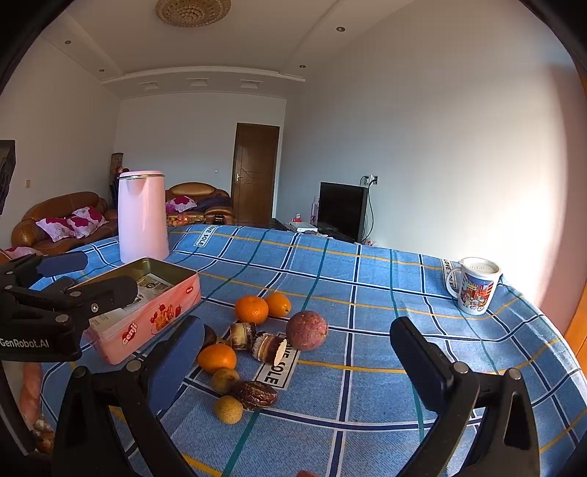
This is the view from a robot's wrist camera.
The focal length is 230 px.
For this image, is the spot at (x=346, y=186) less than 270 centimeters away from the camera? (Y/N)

Y

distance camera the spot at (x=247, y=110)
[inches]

151.4 inches

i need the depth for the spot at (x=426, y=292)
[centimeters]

42.4 centimeters

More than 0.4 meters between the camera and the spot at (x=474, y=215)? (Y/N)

Y

